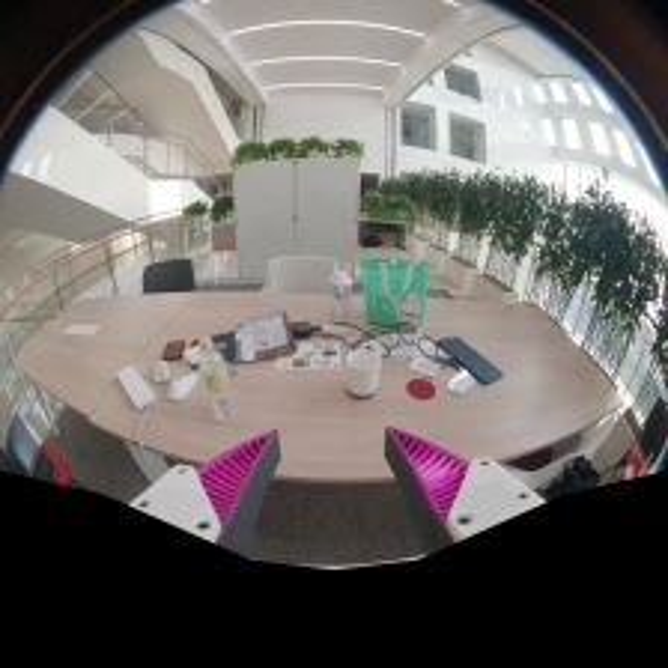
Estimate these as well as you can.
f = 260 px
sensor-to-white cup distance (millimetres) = 641
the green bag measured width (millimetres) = 236
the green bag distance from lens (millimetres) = 975
